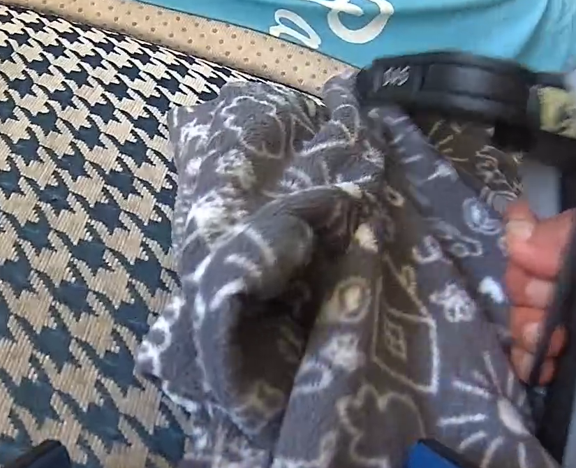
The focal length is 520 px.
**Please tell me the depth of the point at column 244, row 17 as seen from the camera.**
I'd say 13.3 in.

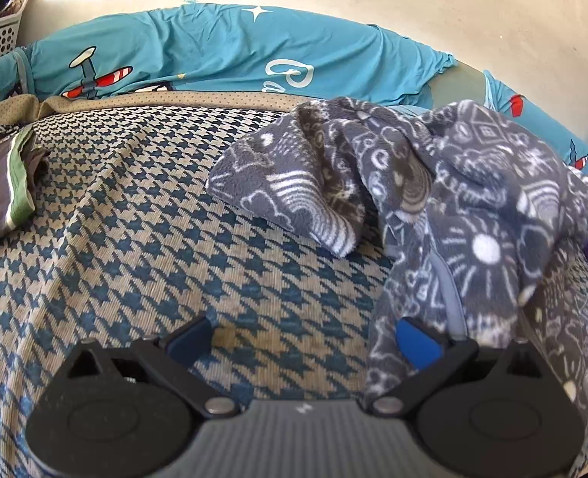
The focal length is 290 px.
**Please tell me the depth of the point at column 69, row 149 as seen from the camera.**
I'd say 10.3 in.

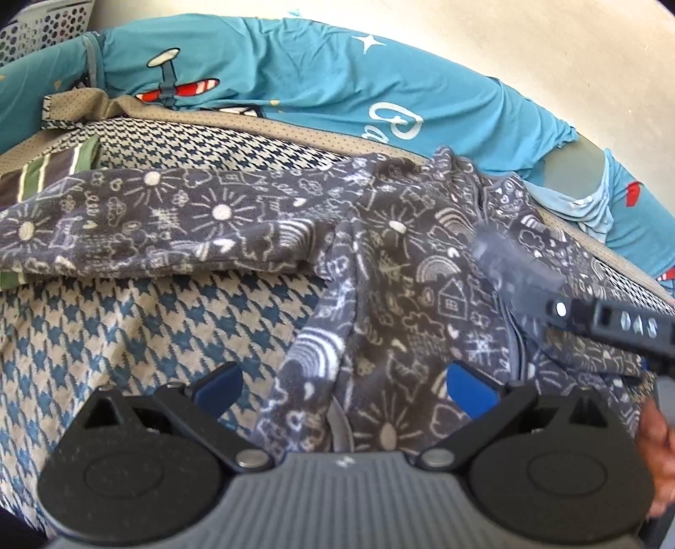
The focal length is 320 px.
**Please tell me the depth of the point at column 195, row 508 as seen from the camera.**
I'd say 1.6 in.

